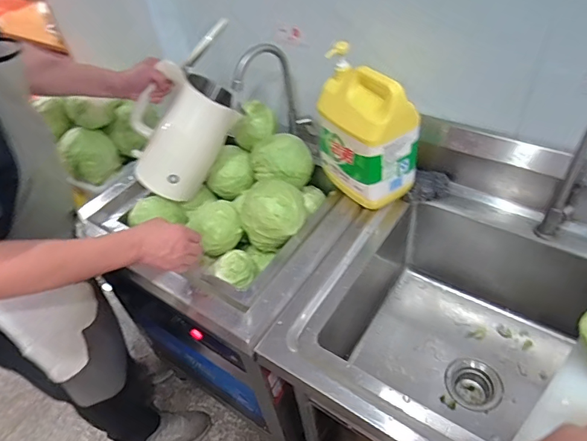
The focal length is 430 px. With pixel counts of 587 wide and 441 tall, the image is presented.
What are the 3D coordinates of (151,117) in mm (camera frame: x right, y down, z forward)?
(-423, -307, 1276)

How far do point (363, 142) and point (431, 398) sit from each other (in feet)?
1.797

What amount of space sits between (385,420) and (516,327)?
0.513 metres

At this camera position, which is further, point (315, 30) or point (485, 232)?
point (315, 30)

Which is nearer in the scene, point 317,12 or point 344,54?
point 344,54

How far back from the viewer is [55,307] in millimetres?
797

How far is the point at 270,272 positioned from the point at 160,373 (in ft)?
2.818

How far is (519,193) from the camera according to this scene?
2.956 feet

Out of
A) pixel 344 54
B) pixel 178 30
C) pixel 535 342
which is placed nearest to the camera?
pixel 344 54

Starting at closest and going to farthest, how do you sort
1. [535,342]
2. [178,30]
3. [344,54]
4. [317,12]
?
[344,54]
[535,342]
[317,12]
[178,30]

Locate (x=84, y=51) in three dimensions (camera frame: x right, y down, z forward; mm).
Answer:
(-727, -587, 1482)

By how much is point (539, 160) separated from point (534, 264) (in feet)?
0.734

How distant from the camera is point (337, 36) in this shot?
111.9 centimetres

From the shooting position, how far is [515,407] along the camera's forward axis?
0.856m

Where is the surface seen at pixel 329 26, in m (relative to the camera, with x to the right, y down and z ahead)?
(0.093, -0.497, 1.097)

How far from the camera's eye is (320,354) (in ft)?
2.336

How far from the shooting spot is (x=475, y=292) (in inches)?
40.67

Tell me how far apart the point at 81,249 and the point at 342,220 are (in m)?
0.511

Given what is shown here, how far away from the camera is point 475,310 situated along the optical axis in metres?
1.015

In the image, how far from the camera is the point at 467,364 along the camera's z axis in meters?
0.937

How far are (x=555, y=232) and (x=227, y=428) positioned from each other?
1.128 meters

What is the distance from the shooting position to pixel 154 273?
0.850m

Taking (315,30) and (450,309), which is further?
(315,30)
